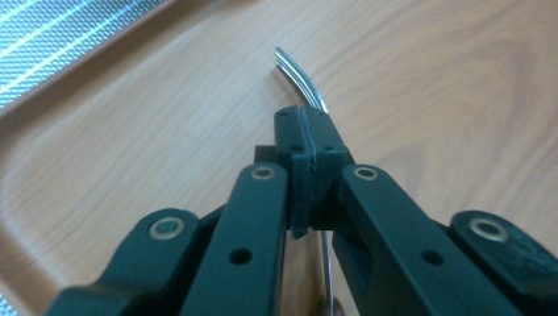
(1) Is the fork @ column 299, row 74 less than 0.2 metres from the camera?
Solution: yes
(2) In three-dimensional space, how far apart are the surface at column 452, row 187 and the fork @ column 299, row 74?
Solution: Around 0.092 metres.
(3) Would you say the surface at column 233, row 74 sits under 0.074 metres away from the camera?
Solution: no
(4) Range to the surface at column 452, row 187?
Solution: Somewhere near 0.138 metres.
